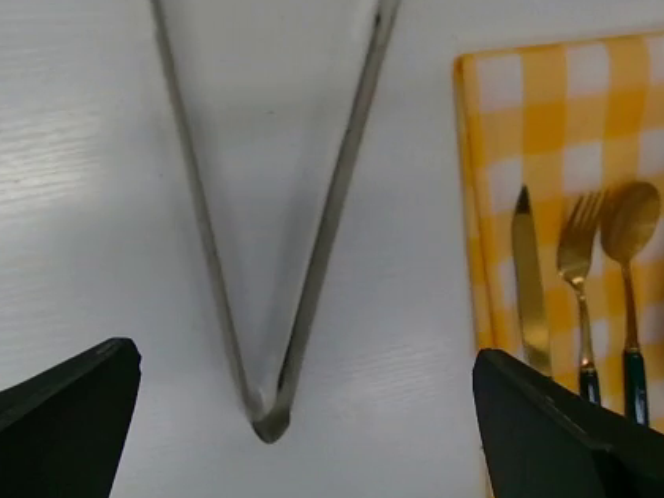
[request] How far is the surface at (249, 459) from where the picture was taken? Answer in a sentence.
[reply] In camera coordinates, the surface at (249, 459) has a depth of 312 millimetres.
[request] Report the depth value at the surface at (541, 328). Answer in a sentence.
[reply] Judging by eye, the surface at (541, 328) is 348 millimetres from the camera.
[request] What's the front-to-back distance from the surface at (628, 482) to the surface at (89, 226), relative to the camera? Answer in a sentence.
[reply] Taking the surface at (628, 482) as the reference, the surface at (89, 226) is farther away by 201 millimetres.
